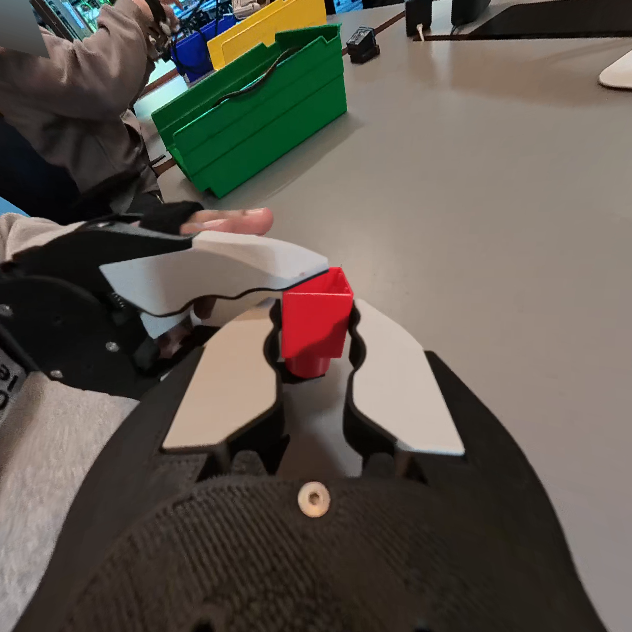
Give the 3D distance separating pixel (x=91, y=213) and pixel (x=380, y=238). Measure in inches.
Around 37.1 inches, point to point.
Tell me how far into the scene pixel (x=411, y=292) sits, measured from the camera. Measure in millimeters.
About 220 millimeters from the camera.
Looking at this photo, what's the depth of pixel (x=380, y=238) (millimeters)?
About 264 millimeters.
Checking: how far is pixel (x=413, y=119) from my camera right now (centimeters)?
Roughly 36.5 centimeters.
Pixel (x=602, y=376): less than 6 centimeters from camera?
no
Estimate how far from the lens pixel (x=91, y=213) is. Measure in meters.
Pixel (x=91, y=213) sits about 0.797 meters away.
